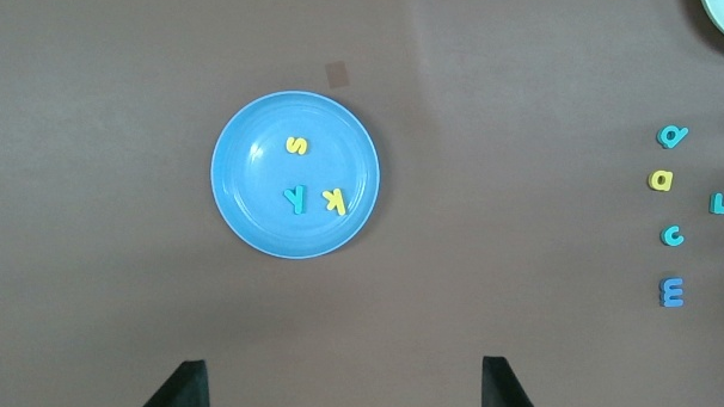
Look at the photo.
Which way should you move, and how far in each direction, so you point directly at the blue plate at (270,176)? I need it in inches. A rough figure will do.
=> 5 inches to the left, 2 inches up
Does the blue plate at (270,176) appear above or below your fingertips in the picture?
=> above
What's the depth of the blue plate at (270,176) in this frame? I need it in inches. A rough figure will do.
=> 22 inches
